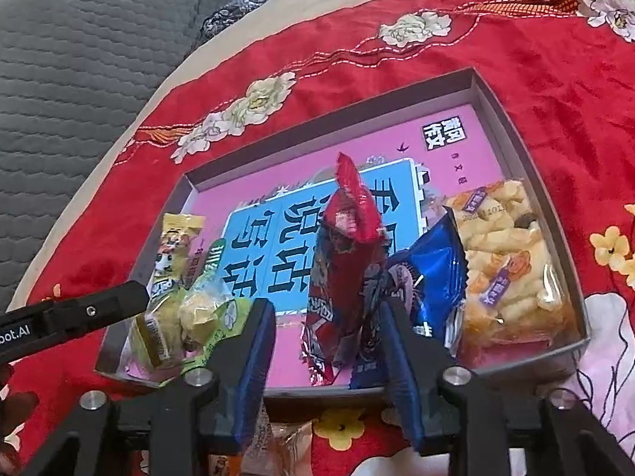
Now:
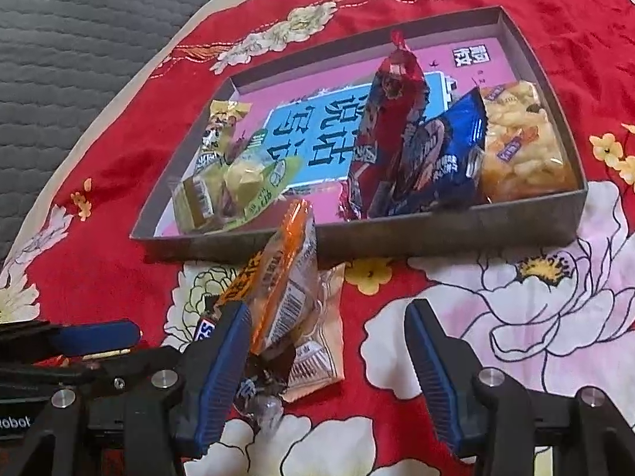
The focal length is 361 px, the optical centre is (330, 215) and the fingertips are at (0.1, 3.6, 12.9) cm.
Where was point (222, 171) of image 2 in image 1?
[179, 299]
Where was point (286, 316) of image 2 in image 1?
out of view
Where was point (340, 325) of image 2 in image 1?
out of view
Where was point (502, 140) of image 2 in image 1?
[486, 276]
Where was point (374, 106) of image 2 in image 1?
[324, 261]
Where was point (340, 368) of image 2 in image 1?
out of view
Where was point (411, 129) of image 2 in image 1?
[371, 284]
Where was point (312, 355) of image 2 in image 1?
out of view
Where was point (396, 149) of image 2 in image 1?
[355, 305]
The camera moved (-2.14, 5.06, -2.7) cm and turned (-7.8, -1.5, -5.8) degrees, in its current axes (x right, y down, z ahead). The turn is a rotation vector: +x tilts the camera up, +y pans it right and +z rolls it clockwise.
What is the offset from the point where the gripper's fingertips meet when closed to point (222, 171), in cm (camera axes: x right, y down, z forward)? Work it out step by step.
Same point in image 1: (179, 299)
Lens distortion: too large to triangulate
Depth ~ 25.2 cm
Right of the camera ~ -7.8 cm
Down from the camera ~ -3.2 cm
From the fingertips = (right, down, depth) - fingertips = (-7.8, -3.2, 25.2) - (0.1, 3.6, 12.9) = (-7.9, -6.8, 12.3) cm
Would closing now pinch that exact spot? no
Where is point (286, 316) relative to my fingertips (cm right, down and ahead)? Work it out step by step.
Same point in image 1: out of view, so can't triangulate
Depth ~ 14.3 cm
Right of the camera ~ -1.8 cm
Down from the camera ~ 4.2 cm
From the fingertips = (right, down, depth) - fingertips = (-1.8, 4.2, 14.3) - (0.1, 3.6, 12.9) = (-1.9, 0.6, 1.4) cm
Would closing now pinch that exact spot? maybe
